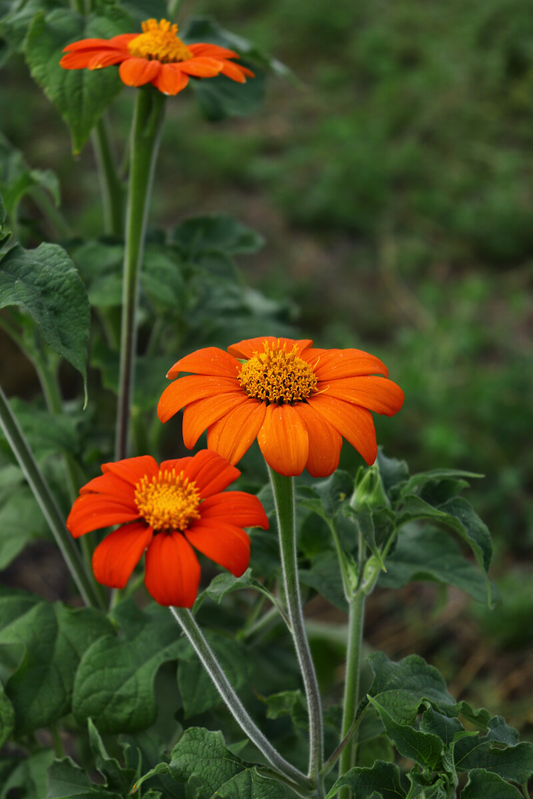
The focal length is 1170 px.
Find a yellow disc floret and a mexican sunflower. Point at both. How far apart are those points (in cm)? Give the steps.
Yellow disc floret: pixel (277, 375), depth ~ 36.2 cm
Mexican sunflower: pixel (282, 401), depth ~ 35.9 cm
Difference across the image ~ 0.8 cm
Depth difference = 36.2 - 35.9 = 0.3 cm
Straight-line distance = sqrt(difference across the image**2 + depth difference**2) = sqrt(0.8**2 + 0.3**2) = 0.9 cm
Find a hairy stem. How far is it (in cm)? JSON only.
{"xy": [134, 243], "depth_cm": 46.0}
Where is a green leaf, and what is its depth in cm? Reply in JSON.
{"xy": [75, 84], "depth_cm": 44.3}
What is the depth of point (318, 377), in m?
0.372
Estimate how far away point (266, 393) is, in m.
0.360
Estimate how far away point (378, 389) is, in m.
0.359
